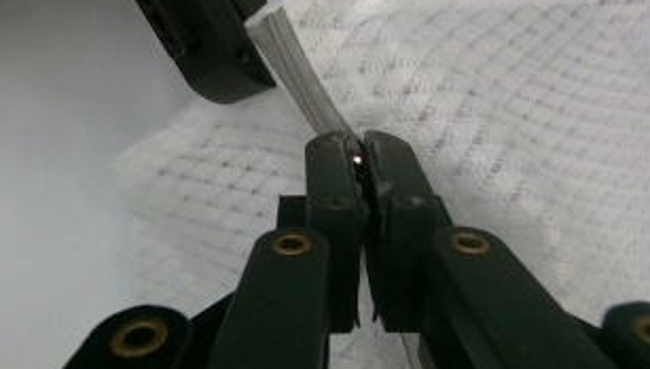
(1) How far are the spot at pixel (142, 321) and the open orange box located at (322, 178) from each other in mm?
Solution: I don't see any open orange box in this image.
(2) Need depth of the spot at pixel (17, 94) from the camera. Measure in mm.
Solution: roughly 188 mm
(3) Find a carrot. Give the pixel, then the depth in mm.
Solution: I can't find the carrot in this picture.
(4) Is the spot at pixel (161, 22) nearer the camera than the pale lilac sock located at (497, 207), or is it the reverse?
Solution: I can't tell, because I don't see any pale lilac sock.
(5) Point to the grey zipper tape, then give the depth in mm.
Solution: (295, 64), 95 mm
